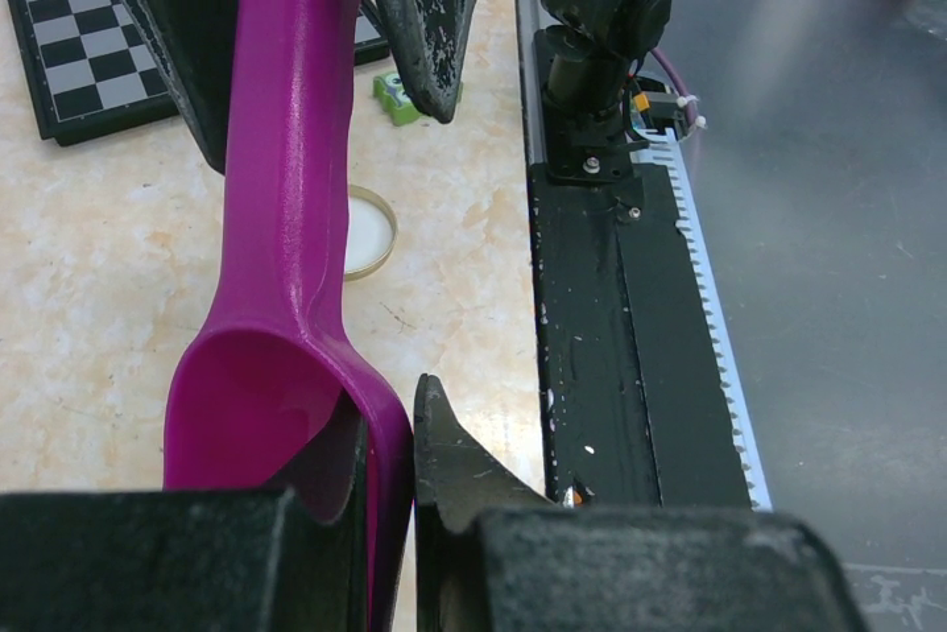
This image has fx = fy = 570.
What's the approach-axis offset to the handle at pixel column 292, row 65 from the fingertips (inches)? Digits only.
1.3
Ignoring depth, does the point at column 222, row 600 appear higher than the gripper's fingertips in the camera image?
no
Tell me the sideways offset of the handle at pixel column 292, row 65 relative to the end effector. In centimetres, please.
2.2 left
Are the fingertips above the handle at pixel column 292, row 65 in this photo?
no
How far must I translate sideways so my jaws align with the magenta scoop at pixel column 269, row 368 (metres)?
0.029 left
